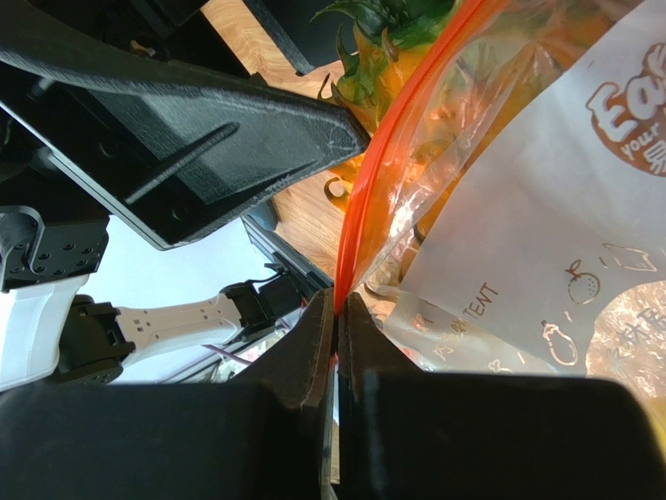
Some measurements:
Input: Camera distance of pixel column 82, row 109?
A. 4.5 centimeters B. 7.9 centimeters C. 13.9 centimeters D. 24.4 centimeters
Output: C
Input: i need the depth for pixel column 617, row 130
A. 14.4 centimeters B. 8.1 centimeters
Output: A
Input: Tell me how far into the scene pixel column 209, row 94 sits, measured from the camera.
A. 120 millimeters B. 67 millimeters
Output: A
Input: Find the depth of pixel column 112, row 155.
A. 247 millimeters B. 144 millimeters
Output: B
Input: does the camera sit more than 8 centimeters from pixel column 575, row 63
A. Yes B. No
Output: A
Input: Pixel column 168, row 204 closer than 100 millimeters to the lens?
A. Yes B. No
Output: B
